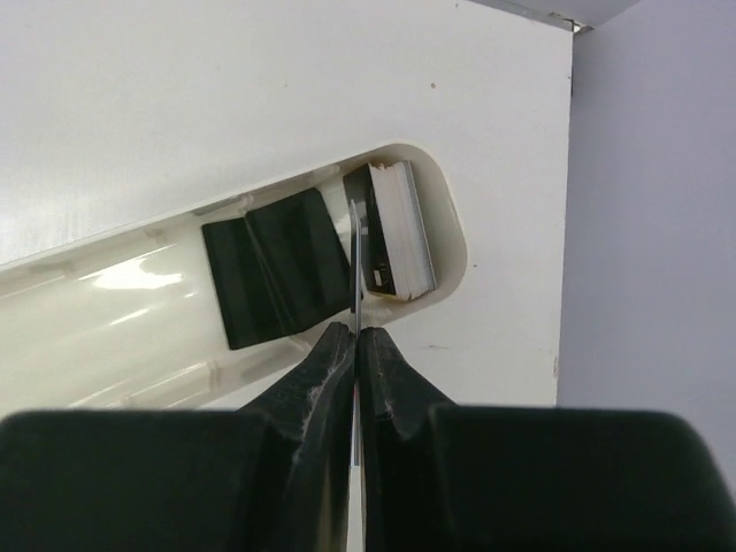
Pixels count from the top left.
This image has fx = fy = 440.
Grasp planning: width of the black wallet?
88 millimetres.
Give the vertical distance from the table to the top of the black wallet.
30 millimetres.
